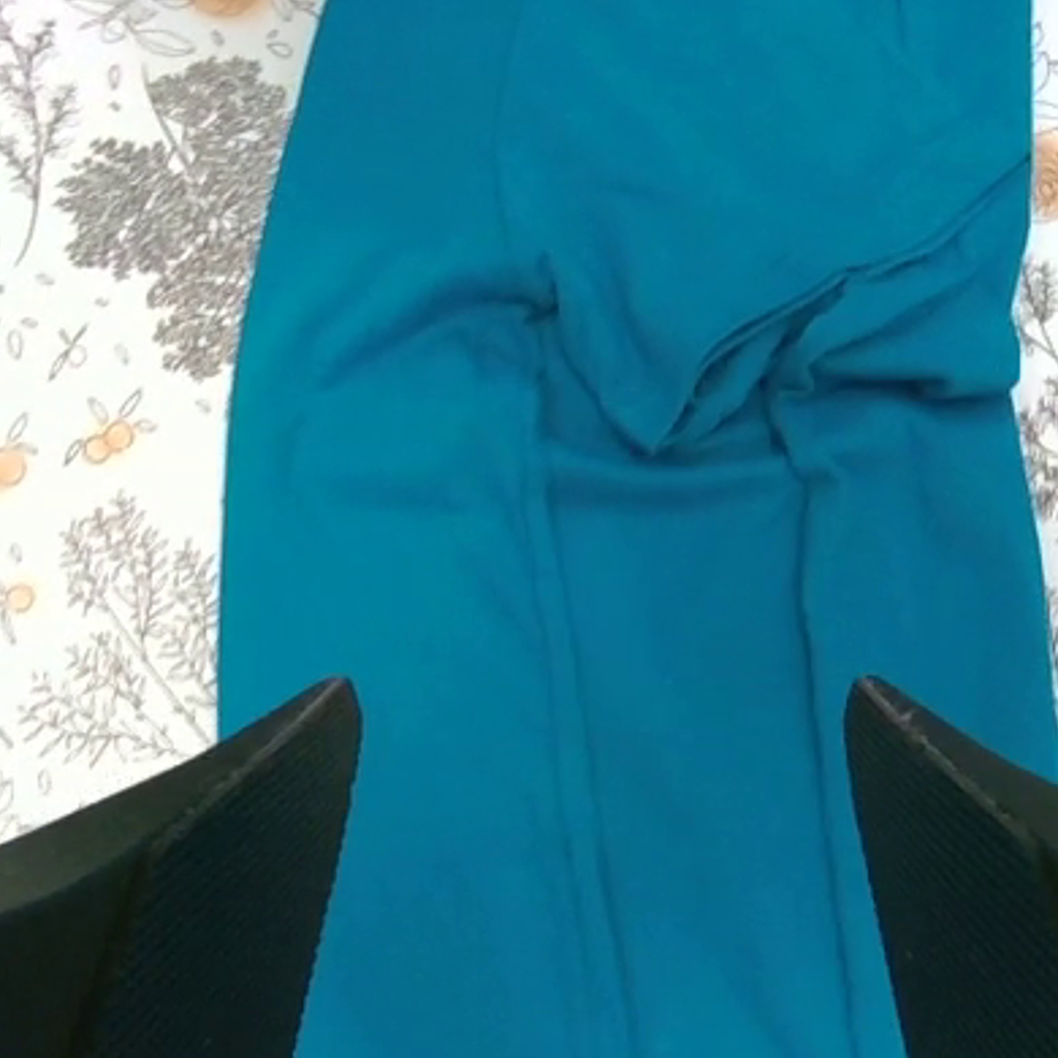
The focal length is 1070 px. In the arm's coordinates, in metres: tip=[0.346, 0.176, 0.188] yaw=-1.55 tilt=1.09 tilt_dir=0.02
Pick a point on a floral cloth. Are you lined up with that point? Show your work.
Floral cloth: pixel (14, 107)
Going straight down, the gripper lands at: (607, 753)
Gap right in the picture ≈ -0.202 m
Gap up in the picture ≈ 0.214 m
Picture right, in the arm's axes = (cos(yaw), sin(yaw)) = (cos(-1.55), sin(-1.55)) = (0.021, -1.000)
Picture up, in the arm's axes = (-sin(yaw), cos(yaw)) = (1.000, 0.021)
Move = gap right · picture right + gap up · picture up = -0.202 · (0.021, -1.000) + 0.214 · (1.000, 0.021) = (0.210, 0.206) m
Goal = tip + move = (0.346, 0.176) + (0.210, 0.206) = (0.556, 0.382) m
Distance to move = √(0.210² + 0.206²) = 0.294 m
Lined up (within 0.02 m)? 0.294 ≥ 0.02, so no
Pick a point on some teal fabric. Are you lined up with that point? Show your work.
Teal fabric: pixel (622, 438)
Going straight down, the gripper lands at: (607, 753)
Gap right in the picture ≈ 0.004 m
Gap up in the picture ≈ 0.097 m
Picture right, in the arm's axes = (cos(yaw), sin(yaw)) = (cos(-1.55), sin(-1.55)) = (0.021, -1.000)
Picture up, in the arm's axes = (-sin(yaw), cos(yaw)) = (1.000, 0.021)
Move = gap right · picture right + gap up · picture up = 0.004 · (0.021, -1.000) + 0.097 · (1.000, 0.021) = (0.097, -0.002) m
Goal = tip + move = (0.346, 0.176) + (0.097, -0.002) = (0.443, 0.174) m
Distance to move = √(0.097² + (-0.002)²) = 0.097 m
Lined up (within 0.02 m)? 0.097 ≥ 0.02, so no
